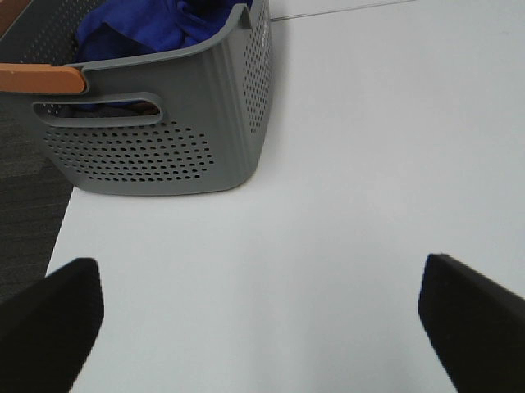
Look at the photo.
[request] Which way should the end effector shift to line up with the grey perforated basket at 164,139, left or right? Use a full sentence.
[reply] For alignment with the grey perforated basket at 164,139, the direction of travel is left.
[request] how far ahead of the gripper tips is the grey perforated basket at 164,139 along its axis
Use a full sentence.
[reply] In the pointing direction, the distance still to close between the jaws and the grey perforated basket at 164,139 is 27.3 centimetres.
